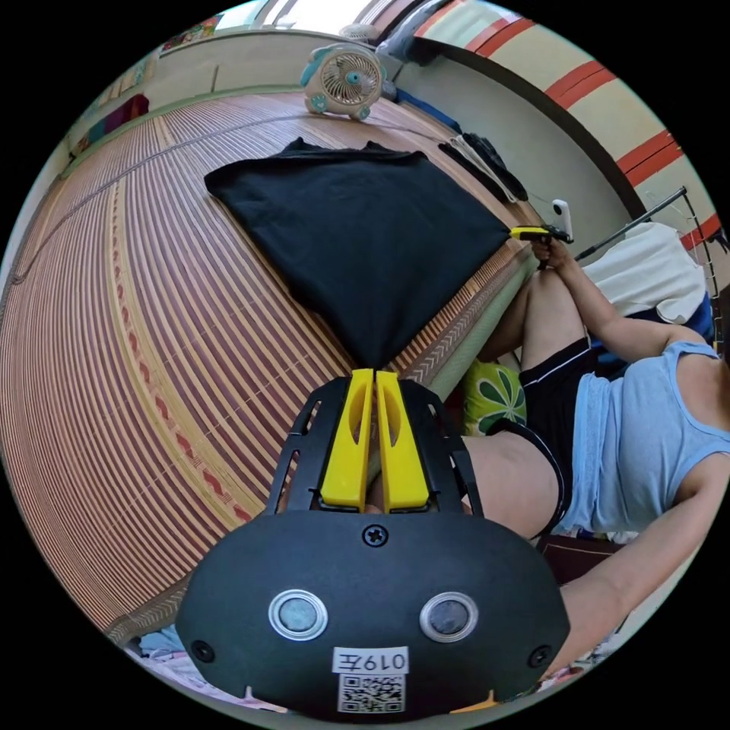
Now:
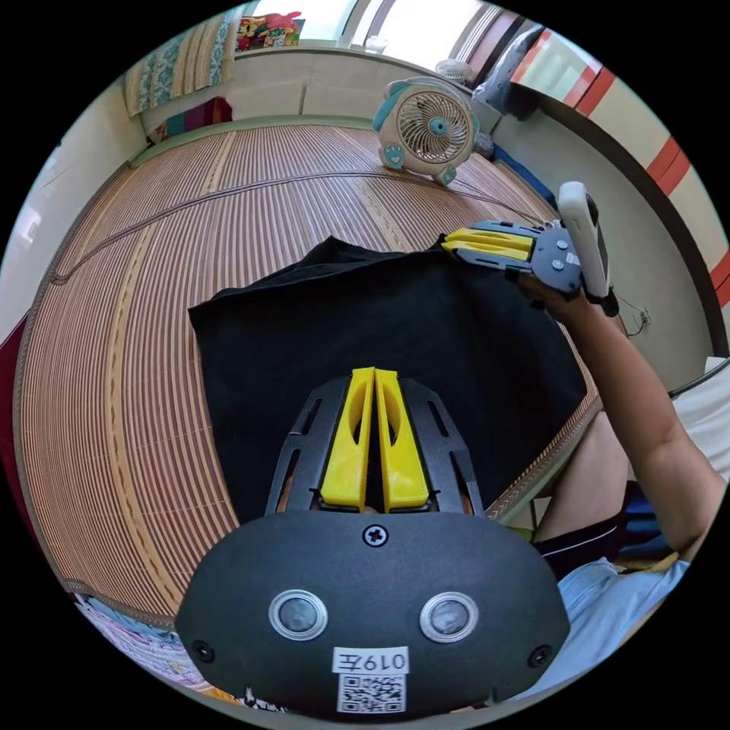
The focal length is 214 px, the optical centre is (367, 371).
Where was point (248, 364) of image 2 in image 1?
[275, 199]
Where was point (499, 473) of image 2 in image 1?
[469, 270]
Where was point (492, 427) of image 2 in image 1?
[450, 241]
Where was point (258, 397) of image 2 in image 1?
[290, 212]
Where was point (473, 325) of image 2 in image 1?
[413, 188]
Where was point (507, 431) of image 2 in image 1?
[461, 246]
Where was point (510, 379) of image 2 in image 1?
[450, 218]
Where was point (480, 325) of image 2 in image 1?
[417, 189]
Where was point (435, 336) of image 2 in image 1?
[391, 189]
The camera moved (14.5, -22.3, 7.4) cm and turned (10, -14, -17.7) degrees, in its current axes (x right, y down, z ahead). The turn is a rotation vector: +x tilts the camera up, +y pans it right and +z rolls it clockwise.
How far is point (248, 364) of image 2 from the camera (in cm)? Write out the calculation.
In image 1: (275, 199)
Lens distortion: too large to triangulate
Depth by eye ≈ 22.8 cm
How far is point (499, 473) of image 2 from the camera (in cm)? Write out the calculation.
In image 1: (469, 270)
Lens distortion: too large to triangulate
Depth by eye ≈ 28.3 cm
